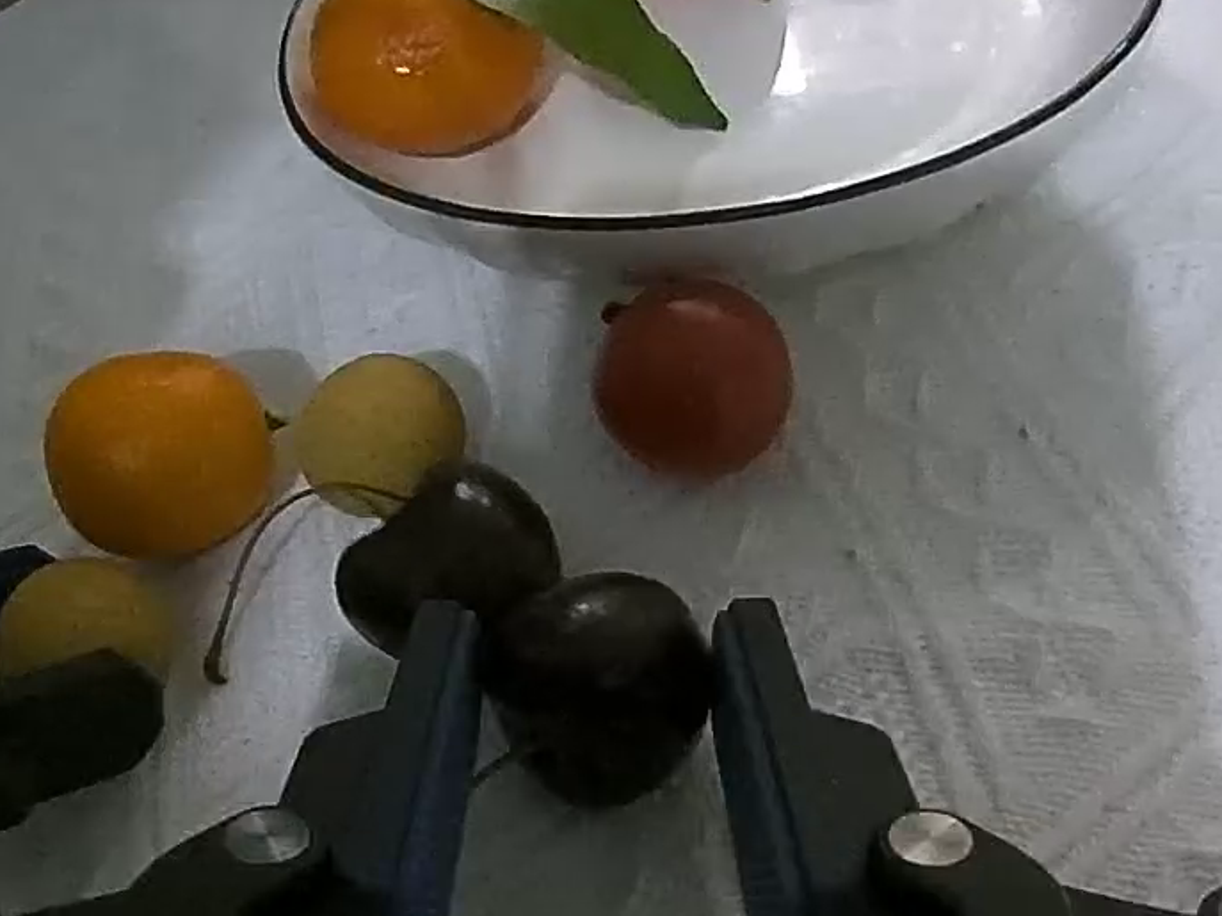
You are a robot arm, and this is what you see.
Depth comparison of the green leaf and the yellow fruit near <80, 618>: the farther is the green leaf.
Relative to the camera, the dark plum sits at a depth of 11cm.
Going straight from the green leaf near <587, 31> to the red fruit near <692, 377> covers 7cm.
